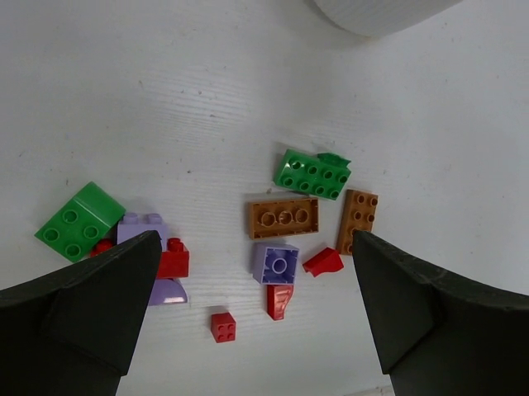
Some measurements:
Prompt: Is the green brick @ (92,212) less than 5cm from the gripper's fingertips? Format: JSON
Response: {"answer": false}

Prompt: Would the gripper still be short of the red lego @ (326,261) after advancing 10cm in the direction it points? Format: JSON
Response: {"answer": false}

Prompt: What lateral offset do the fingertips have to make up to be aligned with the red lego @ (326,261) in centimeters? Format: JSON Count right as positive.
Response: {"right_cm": 6.0}

